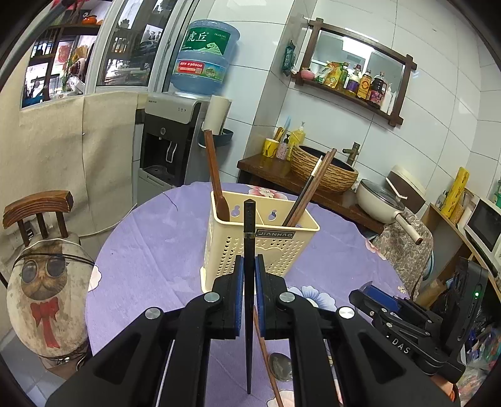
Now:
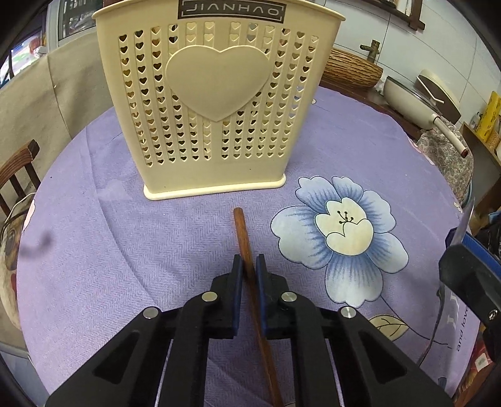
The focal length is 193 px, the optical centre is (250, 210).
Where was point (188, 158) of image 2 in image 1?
hidden
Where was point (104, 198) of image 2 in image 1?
[175, 289]
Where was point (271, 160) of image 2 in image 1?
hidden
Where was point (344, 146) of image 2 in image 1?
[313, 262]
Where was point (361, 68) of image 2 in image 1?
[339, 177]
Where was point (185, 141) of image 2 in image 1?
hidden
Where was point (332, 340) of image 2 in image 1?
on the gripper
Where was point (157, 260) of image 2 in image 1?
hidden
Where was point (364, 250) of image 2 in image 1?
hidden
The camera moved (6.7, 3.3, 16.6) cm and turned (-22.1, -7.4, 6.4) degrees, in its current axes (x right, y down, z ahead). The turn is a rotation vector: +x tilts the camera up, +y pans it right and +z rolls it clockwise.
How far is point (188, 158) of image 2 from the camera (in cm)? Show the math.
Match in image 1: hidden, so can't triangulate
Estimated depth ≈ 13.1 cm
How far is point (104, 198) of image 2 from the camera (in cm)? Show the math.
Match in image 1: (175, 289)
Lens distortion: too large to triangulate
Estimated depth ≈ 14.5 cm
